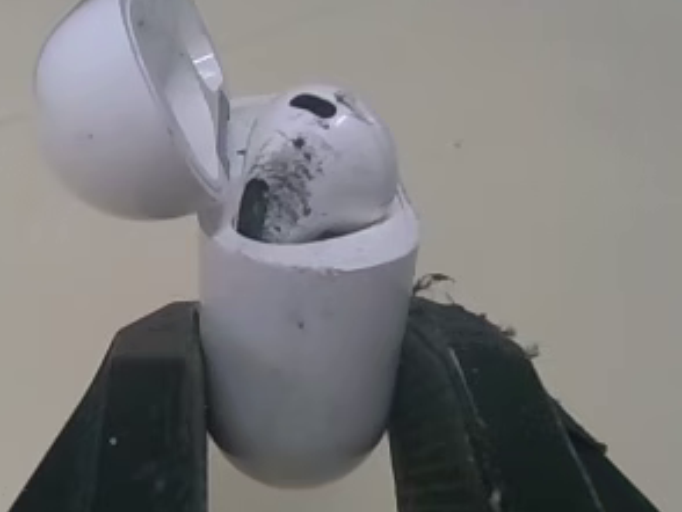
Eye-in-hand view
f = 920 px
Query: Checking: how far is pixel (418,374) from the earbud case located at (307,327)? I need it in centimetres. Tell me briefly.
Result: Around 1.1 cm, point to point.
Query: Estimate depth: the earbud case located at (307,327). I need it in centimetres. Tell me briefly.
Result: Somewhere near 7.8 cm.
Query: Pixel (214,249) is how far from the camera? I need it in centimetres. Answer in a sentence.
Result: Its depth is about 7.8 cm.
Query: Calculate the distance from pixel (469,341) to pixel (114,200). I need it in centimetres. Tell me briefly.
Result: Close to 3.3 cm.
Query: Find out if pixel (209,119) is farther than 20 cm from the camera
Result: No
